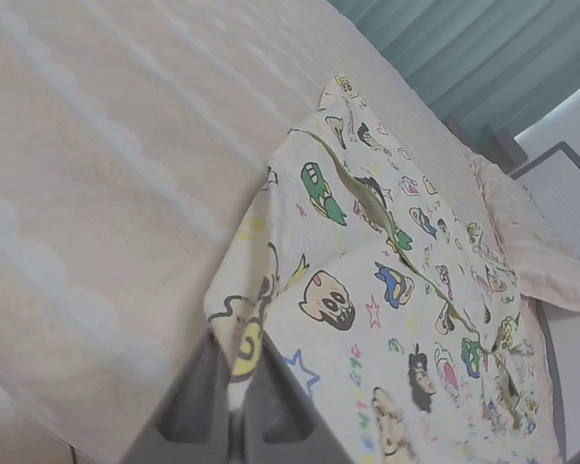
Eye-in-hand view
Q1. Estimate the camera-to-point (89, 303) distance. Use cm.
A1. roughly 10.3 cm

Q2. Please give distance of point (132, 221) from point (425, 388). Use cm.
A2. roughly 23.9 cm

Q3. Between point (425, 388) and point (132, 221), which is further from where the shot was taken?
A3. point (425, 388)

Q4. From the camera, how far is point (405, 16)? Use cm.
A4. roughly 122.0 cm

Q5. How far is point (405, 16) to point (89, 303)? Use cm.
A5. roughly 171.6 cm

